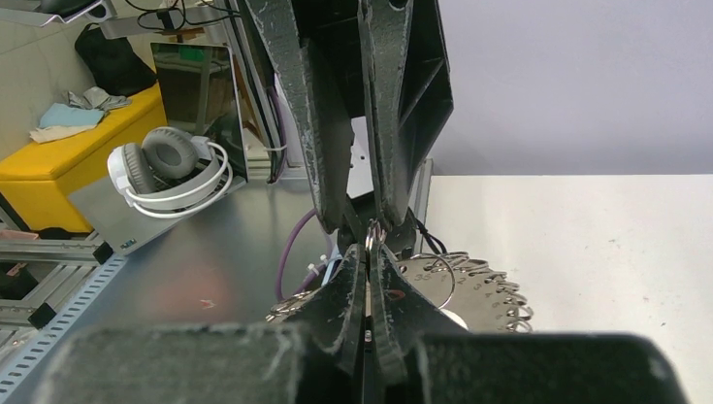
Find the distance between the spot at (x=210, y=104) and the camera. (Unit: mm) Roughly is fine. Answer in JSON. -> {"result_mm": 806}
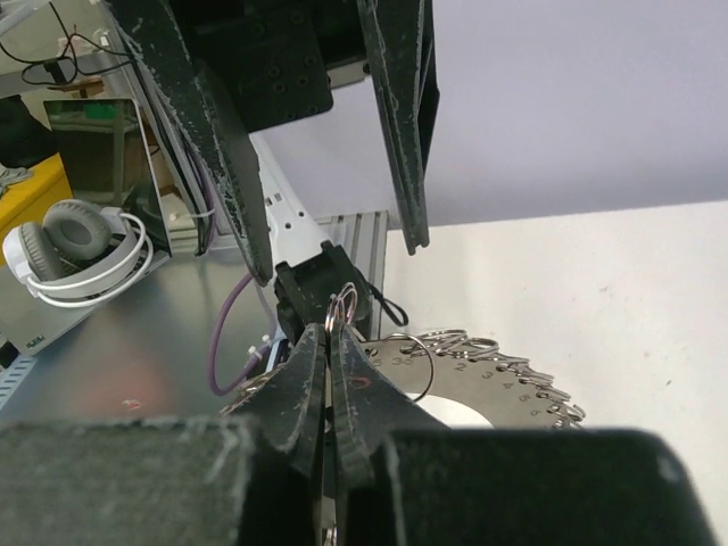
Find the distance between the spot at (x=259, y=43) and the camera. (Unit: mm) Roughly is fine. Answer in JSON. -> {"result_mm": 171}
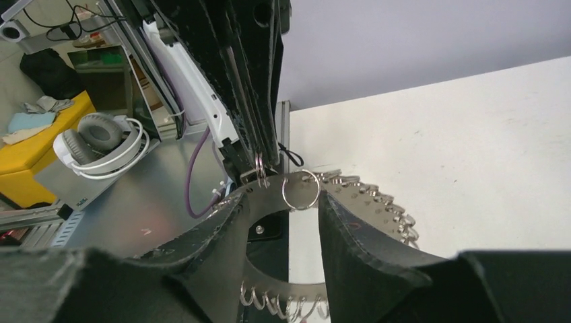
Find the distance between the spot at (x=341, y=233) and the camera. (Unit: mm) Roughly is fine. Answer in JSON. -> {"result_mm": 90}
